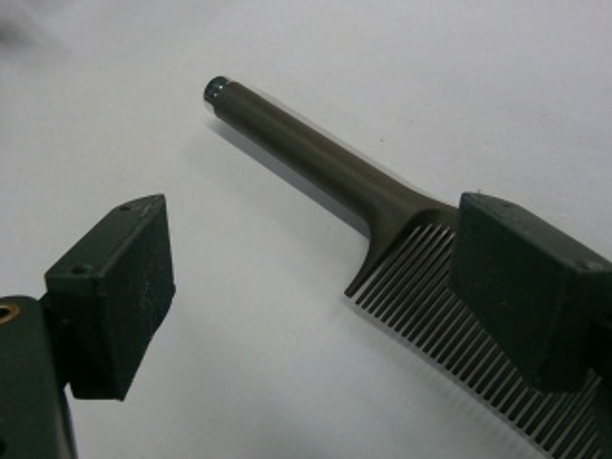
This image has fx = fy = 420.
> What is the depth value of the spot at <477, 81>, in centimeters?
17.6 cm
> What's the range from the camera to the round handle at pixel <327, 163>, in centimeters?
16.4 cm
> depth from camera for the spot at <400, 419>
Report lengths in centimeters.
12.7 cm
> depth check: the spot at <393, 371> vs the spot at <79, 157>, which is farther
the spot at <79, 157>
